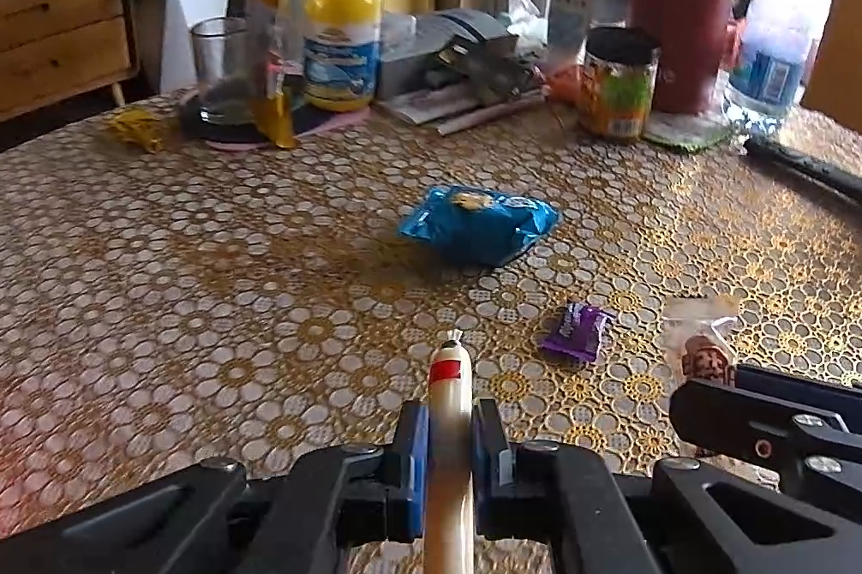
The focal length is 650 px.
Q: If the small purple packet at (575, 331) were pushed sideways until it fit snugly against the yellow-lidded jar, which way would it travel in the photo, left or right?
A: left
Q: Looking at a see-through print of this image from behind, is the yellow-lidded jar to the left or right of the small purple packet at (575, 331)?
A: right
